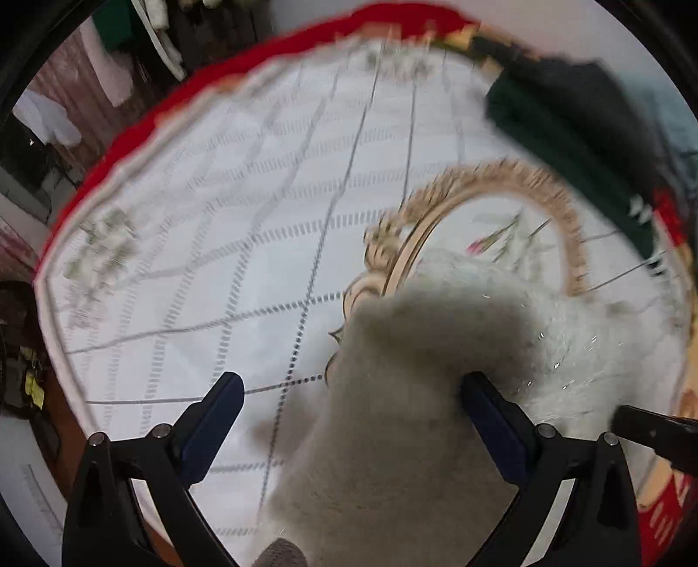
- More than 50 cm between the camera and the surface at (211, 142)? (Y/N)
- N
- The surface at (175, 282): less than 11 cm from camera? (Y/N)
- N
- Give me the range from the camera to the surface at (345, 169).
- approximately 22.1 cm
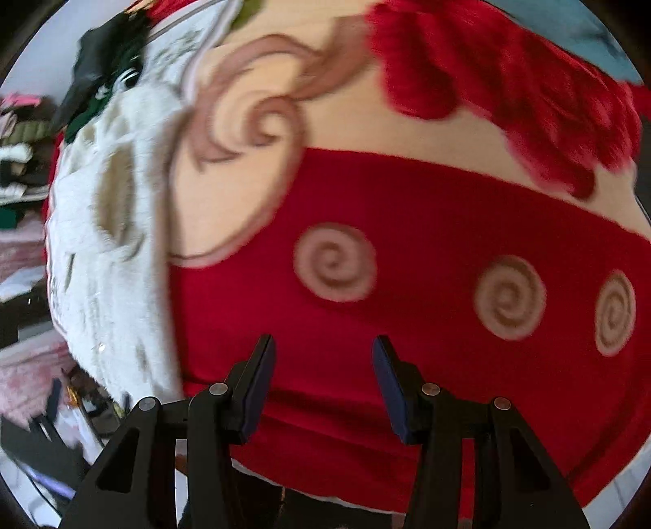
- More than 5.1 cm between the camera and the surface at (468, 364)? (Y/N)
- Y
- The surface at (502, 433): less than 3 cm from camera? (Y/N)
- N
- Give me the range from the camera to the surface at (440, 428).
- approximately 5.7 cm
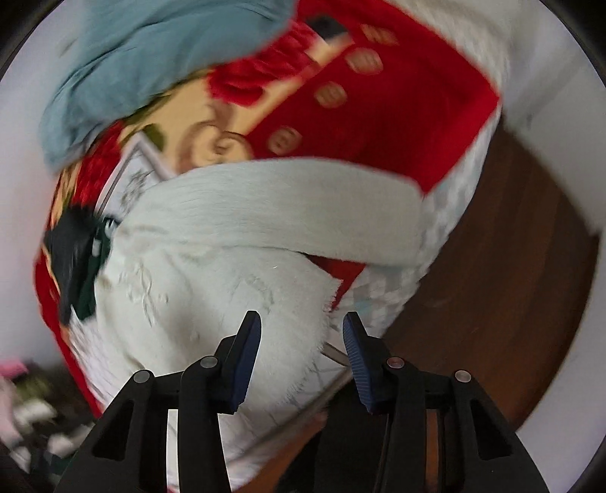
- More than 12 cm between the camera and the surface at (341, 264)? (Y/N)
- Y
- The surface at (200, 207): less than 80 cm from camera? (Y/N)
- Y
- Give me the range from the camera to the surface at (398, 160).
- approximately 31.7 cm
